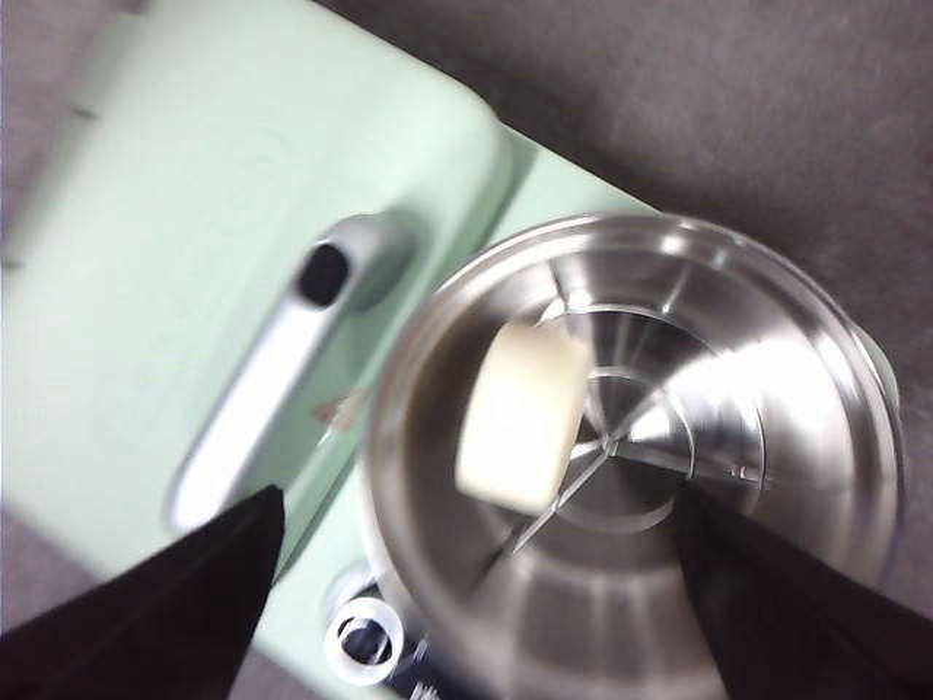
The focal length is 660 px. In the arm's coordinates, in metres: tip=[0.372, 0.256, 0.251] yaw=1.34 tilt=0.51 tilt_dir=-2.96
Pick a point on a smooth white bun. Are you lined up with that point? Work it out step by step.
Smooth white bun: pixel (522, 414)
Spot straight below the gripper: (538, 466)
Offset right in the image ≈ -0.004 m
Offset up in the image ≈ 0.017 m
Image right, in the arm's axes = (cos(yaw), sin(yaw)) = (cos(1.34), sin(1.34)) = (0.229, 0.973)
Image up, in the arm's axes = (-sin(yaw), cos(yaw)) = (-0.973, 0.229)
Move = offset right × image right + offset up × image up = -0.004 × (0.229, 0.973) + 0.017 × (-0.973, 0.229) = (-0.017, 0.000) m
New position = tip + move = (0.372, 0.256) + (-0.017, 0.000) = (0.355, 0.256) m
Length of the move = √((-0.017)² + 0.000²) = 0.017 m
Lined up (within 0.02 m)? 0.017 < 0.02, so yes
